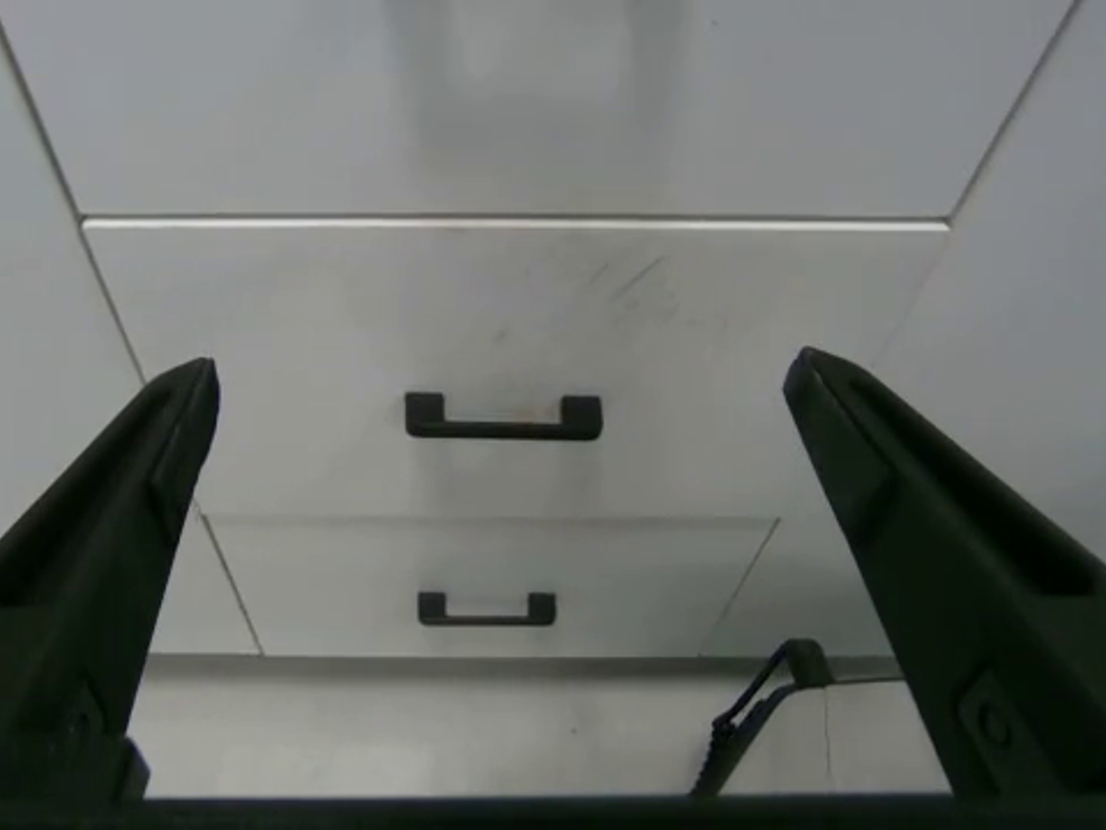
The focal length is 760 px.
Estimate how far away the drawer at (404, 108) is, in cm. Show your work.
Actual size ≈ 38.2 cm
Opposite edges: (38, 108), (1010, 108)
Size in the image = 1010 - 38 = 972 px
Distance from the camera = focal length × actual size / size in the image = 760 × 38.2 / 972 = 29.9 cm
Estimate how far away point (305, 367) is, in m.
0.393
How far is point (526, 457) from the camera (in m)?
0.446
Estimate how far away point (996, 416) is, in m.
0.431
